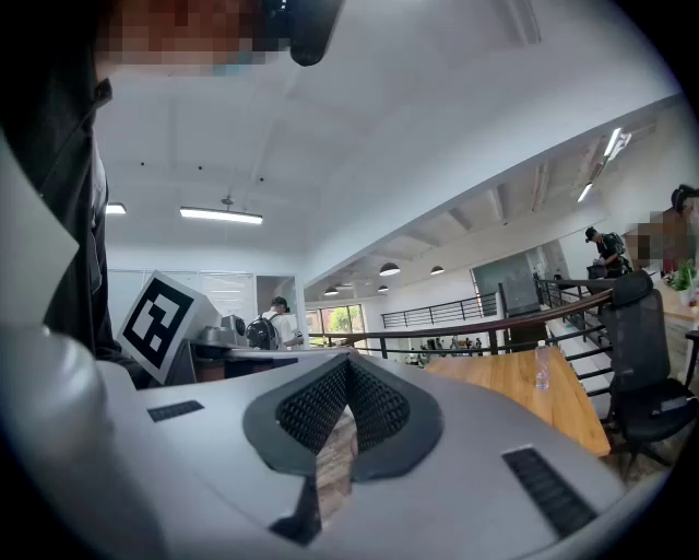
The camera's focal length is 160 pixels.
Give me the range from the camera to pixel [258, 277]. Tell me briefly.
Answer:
It's 330 cm away.
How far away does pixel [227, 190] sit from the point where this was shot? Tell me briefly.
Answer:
Approximately 248 cm.
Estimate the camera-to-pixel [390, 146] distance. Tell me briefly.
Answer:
190 cm.
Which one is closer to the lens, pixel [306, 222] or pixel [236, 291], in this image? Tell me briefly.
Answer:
pixel [236, 291]
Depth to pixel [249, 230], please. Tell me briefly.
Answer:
Around 336 cm.
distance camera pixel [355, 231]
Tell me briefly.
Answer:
Roughly 239 cm.
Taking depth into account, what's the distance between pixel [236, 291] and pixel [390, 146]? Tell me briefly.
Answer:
My estimate is 365 cm.
